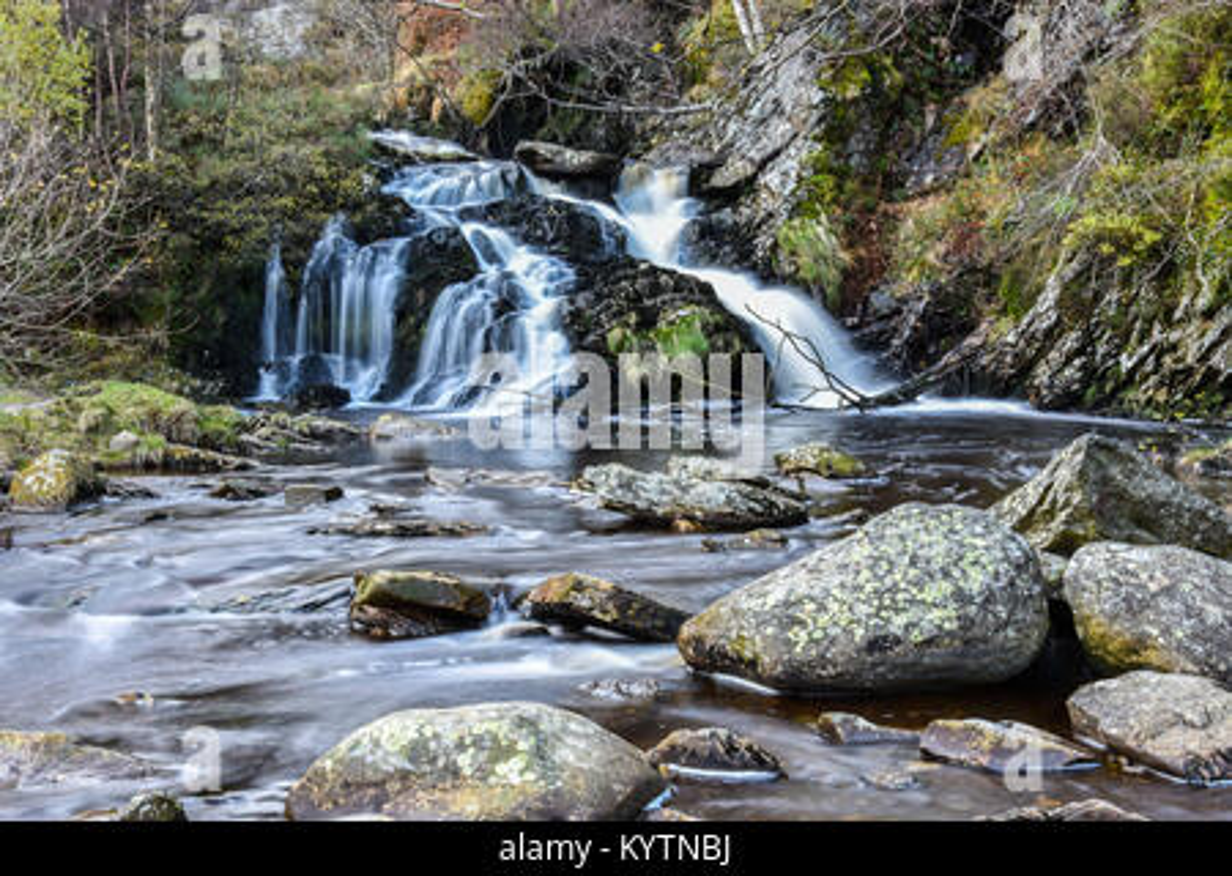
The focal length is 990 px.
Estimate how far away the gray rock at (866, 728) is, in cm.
362.1
